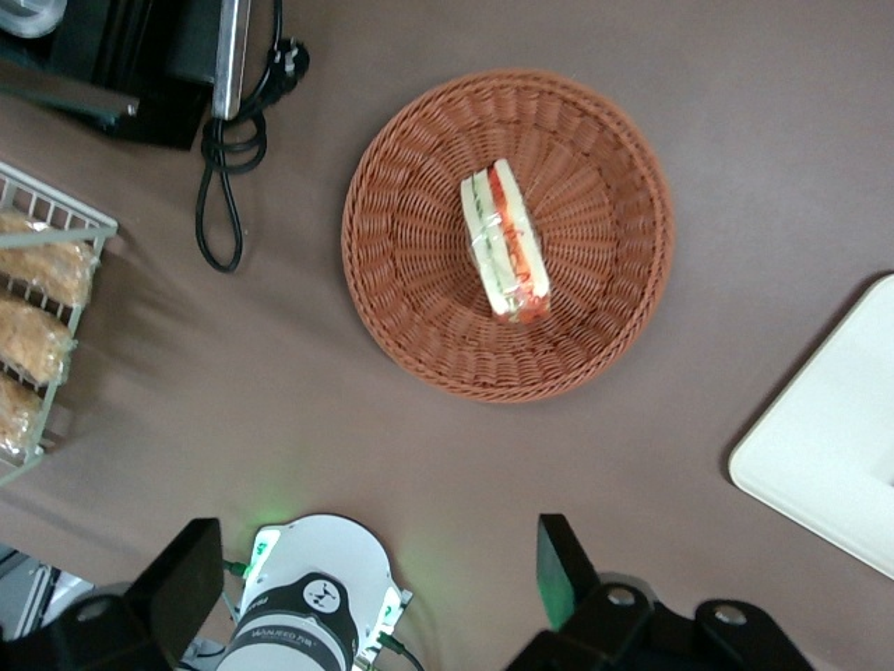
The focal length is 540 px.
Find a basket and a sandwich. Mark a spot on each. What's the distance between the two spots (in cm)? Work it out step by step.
Basket: at (407, 280), depth ≈ 53.8 cm
Sandwich: at (503, 245), depth ≈ 44.3 cm
Difference across the image ≈ 8.8 cm
Depth difference = 53.8 − 44.3 = 9.5 cm
Distance = √(difference across the image² + depth difference²) = √(8.8² + 9.5²) = 12.9 cm
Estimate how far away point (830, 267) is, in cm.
51.3
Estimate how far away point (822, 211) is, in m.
0.501
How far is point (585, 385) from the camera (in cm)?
56.6
